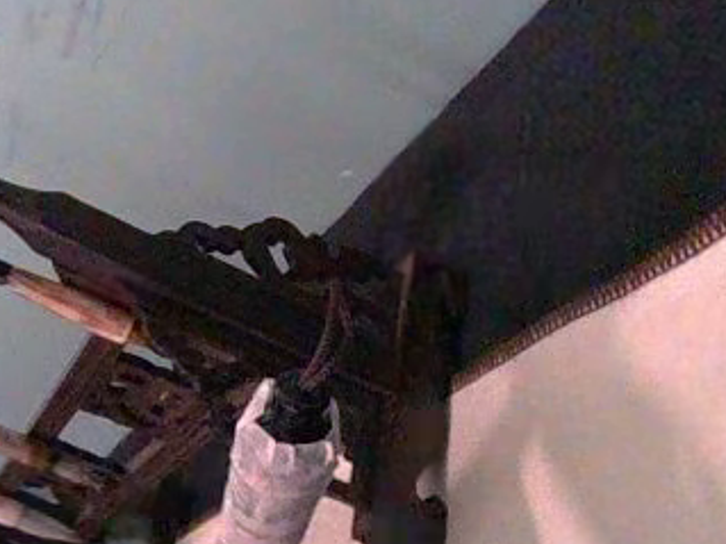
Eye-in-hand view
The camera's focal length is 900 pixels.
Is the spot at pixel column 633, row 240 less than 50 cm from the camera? yep
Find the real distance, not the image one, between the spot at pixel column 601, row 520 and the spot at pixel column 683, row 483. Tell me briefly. About 2.3 cm.
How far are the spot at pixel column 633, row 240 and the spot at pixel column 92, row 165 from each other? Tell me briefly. ~31.8 cm
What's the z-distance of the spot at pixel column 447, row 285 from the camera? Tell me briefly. Roughly 30.5 cm from the viewpoint.
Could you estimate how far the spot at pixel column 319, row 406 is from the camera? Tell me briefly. 12.6 cm from the camera.
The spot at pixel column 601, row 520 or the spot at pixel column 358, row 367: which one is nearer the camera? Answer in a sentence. It's the spot at pixel column 601, row 520.
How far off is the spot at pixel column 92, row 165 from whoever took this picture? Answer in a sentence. It's about 47.1 cm away.
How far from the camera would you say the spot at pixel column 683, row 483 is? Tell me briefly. 18.7 cm, roughly.
